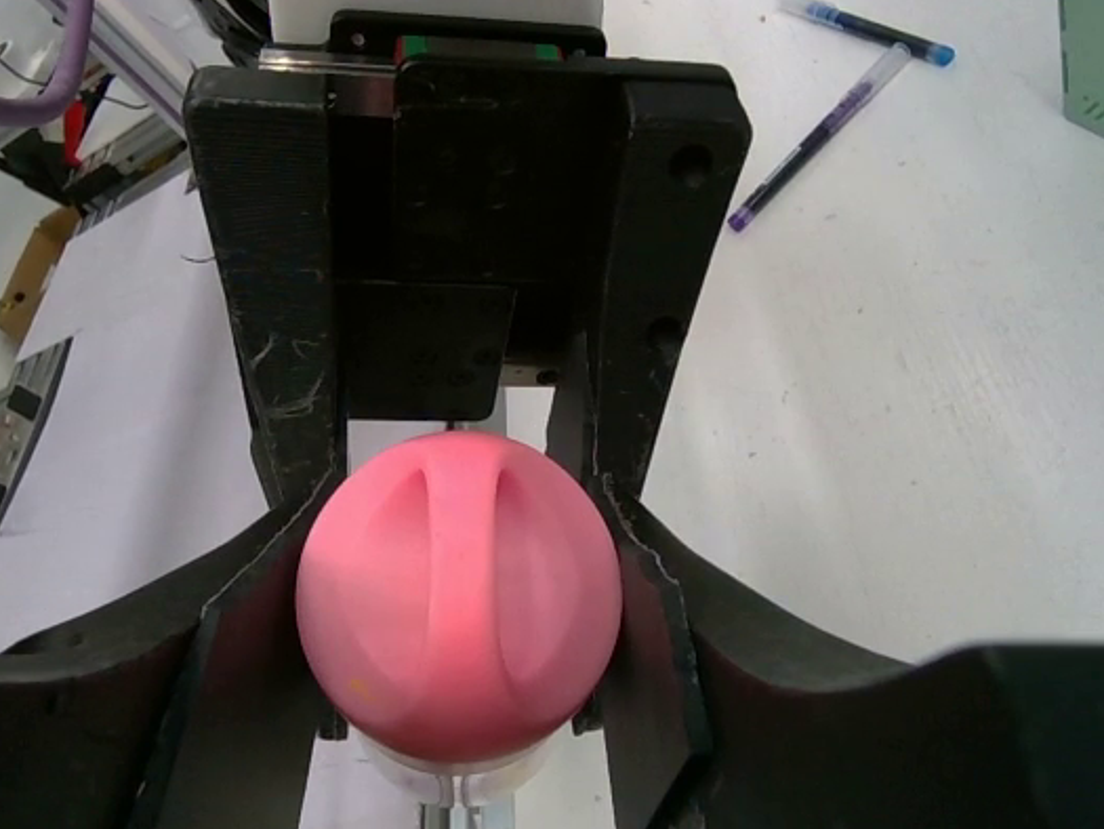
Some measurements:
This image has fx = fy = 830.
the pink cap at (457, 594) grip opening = 0.043 metres
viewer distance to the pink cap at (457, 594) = 0.097 metres
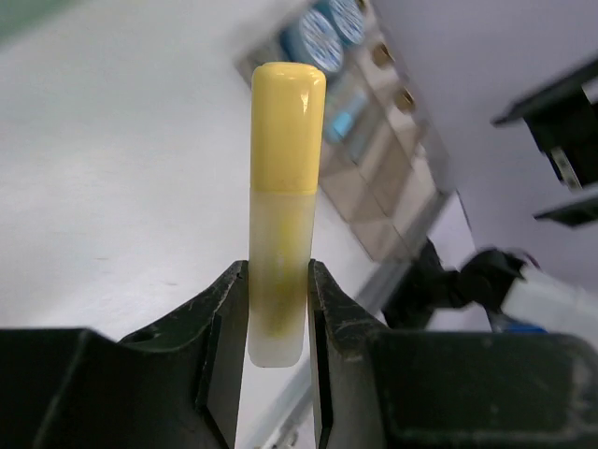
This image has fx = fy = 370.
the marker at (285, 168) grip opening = 0.023 metres
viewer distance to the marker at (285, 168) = 0.121 metres
